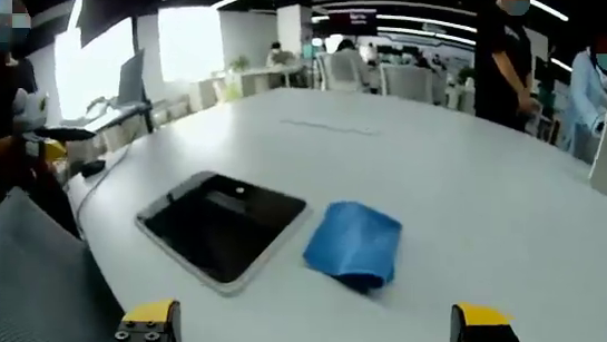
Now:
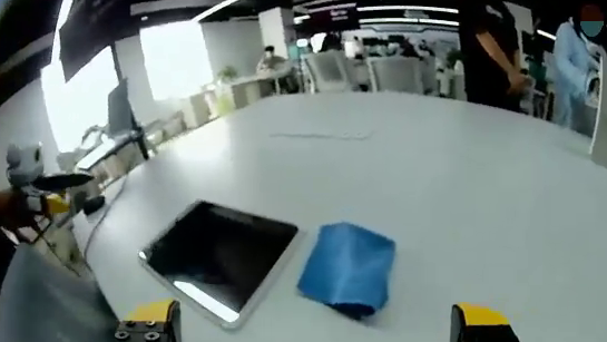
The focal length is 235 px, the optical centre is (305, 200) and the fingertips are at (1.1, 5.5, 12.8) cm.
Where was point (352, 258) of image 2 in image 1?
[361, 233]
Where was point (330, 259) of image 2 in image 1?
[337, 233]
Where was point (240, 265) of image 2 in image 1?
[241, 236]
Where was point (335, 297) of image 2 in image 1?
[342, 268]
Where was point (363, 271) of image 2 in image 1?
[371, 246]
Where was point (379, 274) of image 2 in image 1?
[386, 251]
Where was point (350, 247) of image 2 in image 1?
[359, 224]
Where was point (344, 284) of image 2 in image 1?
[352, 257]
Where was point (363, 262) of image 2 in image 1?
[371, 238]
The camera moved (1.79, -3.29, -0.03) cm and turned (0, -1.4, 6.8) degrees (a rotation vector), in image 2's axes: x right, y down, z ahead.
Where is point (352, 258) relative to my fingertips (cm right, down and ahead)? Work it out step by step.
In image 1: (361, 233)
Lens distortion: small
Without the rotation = (361, 233) rotated by (0, 1.4, -6.8) degrees = (371, 226)
Parallax in y = 226 - 258 = -32 px
Pixels from centre = 226 - 200 = 26 px
Depth = (focal length * move down - pixels from centre * move ahead) / parallax = (235 * (-3.29) - 26 * (-0.03)) / (-32) = (-773.15 - (-0.78)) / (-32) = -772.37 / (-32) = 24.1 cm
Right of the camera: about 5.1 cm
Down from the camera: about 6.2 cm
From the fingertips = (right, down, depth) - fingertips = (5.1, 6.2, 24.1) - (1.1, 5.5, 12.8) = (4.0, 0.7, 11.3) cm
Between the fingers? no
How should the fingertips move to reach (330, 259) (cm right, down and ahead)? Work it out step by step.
In image 1: (337, 233)
Lens distortion: small
Without the rotation = (337, 233) rotated by (0, 1.4, -6.8) degrees = (347, 229)
Parallax in y = 229 - 259 = -30 px
Pixels from centre = 229 - 200 = 29 px
Depth = (focal length * move down - pixels from centre * move ahead) / parallax = (235 * (-3.29) - 29 * (-0.03)) / (-30) = (-773.15 - (-0.87)) / (-30) = -772.28 / (-30) = 25.7 cm
Right of the camera: about 2.8 cm
Down from the camera: about 6.6 cm
From the fingertips = (right, down, depth) - fingertips = (2.8, 6.6, 25.7) - (1.1, 5.5, 12.8) = (1.7, 1.1, 12.9) cm
Between the fingers? no
